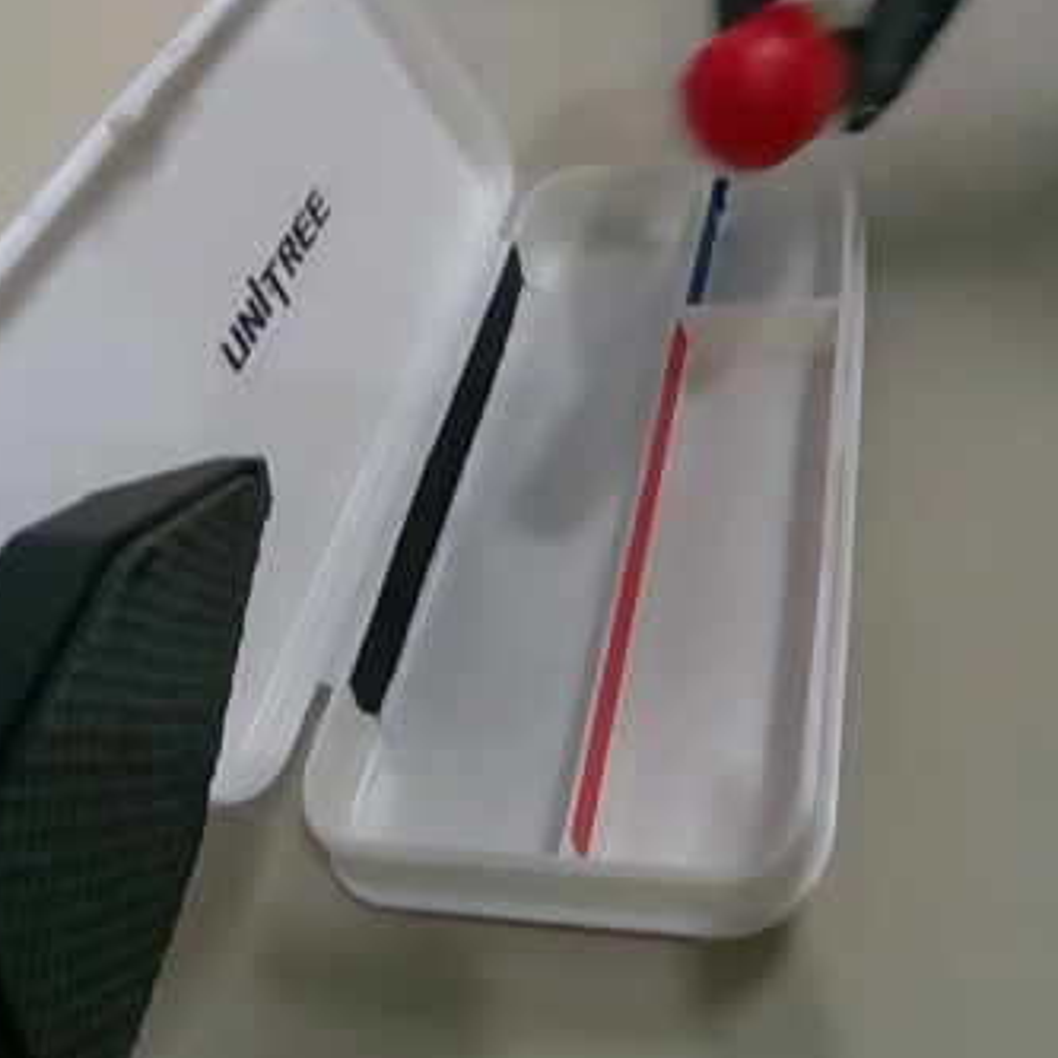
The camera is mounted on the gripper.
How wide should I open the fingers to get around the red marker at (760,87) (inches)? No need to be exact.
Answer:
I'd estimate 1 in.
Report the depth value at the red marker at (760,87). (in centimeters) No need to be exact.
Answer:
21 cm from the camera.
